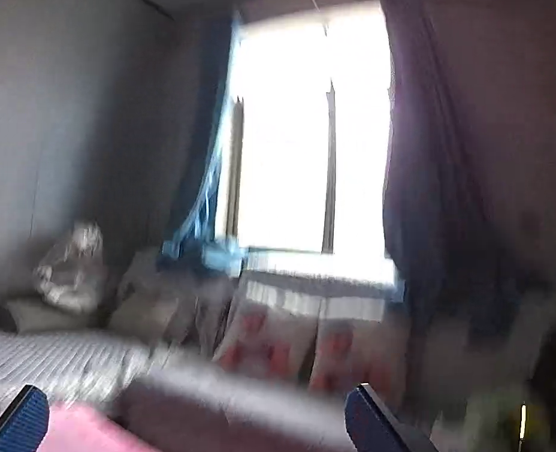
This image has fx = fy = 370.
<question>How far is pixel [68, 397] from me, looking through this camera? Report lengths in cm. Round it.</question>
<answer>Approx. 97 cm.</answer>
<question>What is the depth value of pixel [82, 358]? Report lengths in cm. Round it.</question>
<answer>Approx. 126 cm.</answer>
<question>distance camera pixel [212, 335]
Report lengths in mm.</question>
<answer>Approx. 1714 mm.</answer>
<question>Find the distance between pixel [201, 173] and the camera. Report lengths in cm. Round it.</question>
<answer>Approx. 212 cm.</answer>
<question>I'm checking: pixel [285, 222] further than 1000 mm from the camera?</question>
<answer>Yes.</answer>
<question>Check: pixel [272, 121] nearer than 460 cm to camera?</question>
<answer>Yes.</answer>
